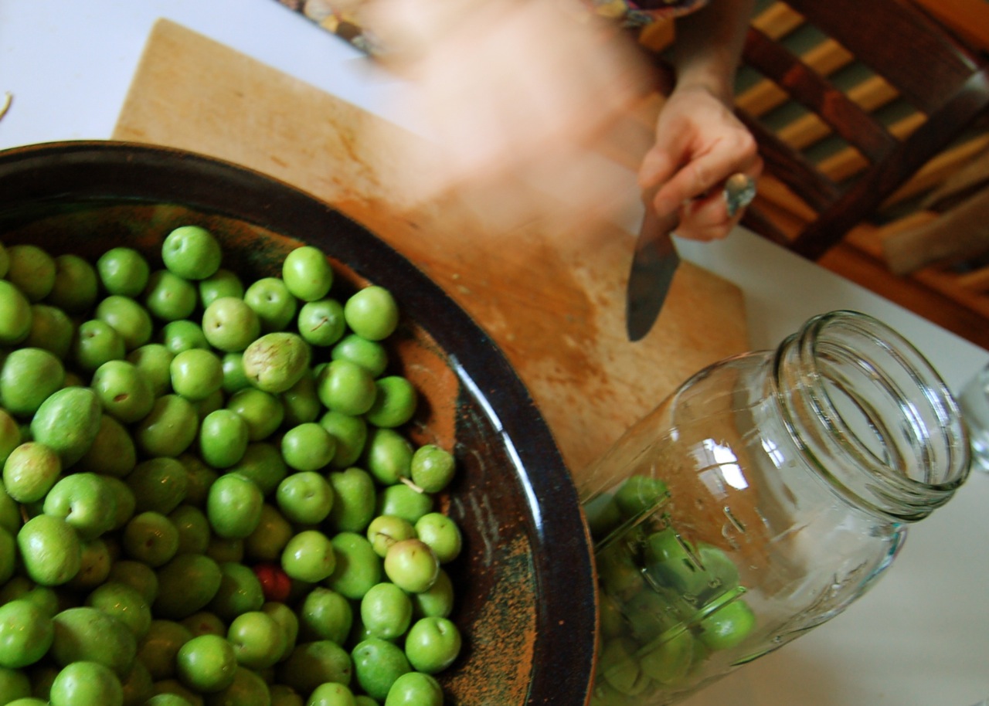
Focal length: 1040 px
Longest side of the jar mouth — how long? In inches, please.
approx. 3.3 inches
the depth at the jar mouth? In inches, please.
approx. 16.0 inches
